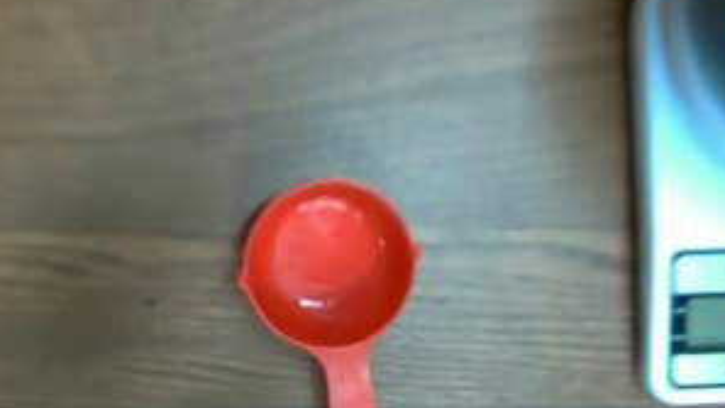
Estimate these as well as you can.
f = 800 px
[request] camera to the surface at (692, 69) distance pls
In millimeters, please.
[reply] Around 304 millimeters.
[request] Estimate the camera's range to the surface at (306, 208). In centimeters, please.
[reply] Looks like 31.3 centimeters.
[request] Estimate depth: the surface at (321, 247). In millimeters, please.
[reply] I'd say 317 millimeters.
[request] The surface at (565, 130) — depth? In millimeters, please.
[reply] Roughly 337 millimeters.
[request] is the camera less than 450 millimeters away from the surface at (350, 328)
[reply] Yes
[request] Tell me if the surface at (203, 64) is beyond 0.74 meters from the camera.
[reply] No
